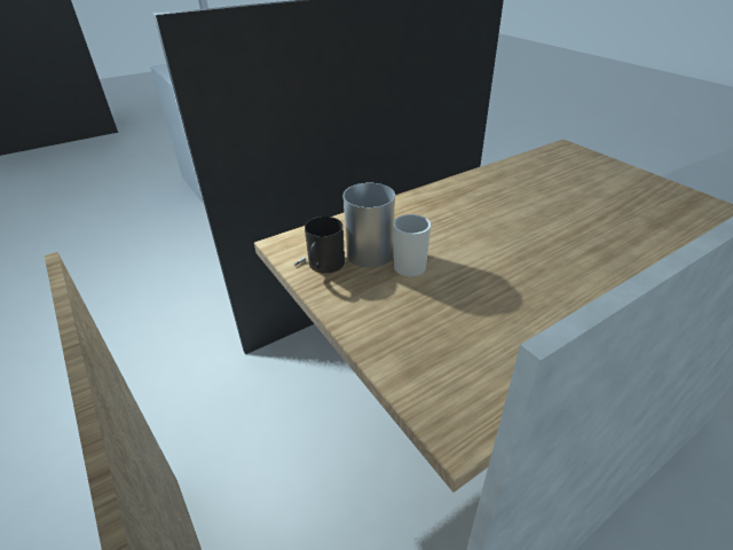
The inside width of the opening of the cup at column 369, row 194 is 9 cm.
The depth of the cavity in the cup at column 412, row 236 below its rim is 10 cm.
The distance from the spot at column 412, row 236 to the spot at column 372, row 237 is 8 cm.
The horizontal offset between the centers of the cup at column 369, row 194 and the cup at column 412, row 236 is 9 cm.
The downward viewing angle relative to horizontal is 38 deg.
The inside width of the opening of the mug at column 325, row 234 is 7 cm.
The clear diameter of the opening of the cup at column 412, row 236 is 6 cm.
